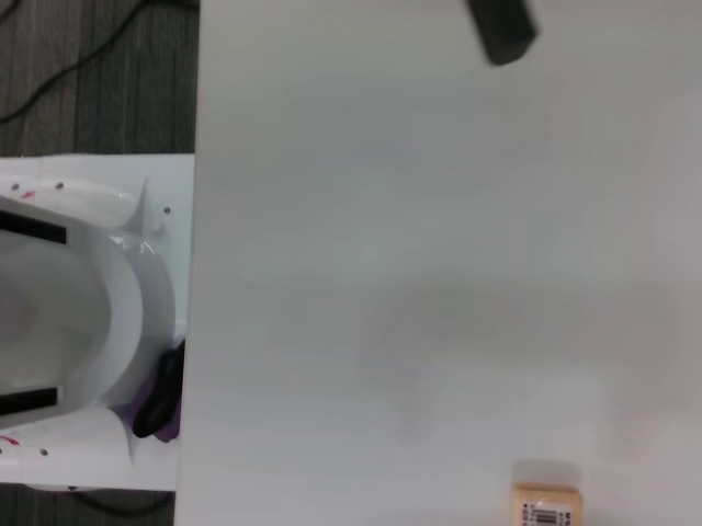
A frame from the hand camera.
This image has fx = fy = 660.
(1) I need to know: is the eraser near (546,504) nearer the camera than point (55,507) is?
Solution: yes
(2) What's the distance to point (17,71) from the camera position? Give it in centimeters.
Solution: around 111.4 centimeters
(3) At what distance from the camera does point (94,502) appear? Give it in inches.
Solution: around 41.4 inches
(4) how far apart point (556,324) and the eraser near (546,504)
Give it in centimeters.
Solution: around 6.2 centimeters
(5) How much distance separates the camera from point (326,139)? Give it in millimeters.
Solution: around 257 millimeters
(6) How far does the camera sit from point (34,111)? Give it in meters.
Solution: around 1.103 meters
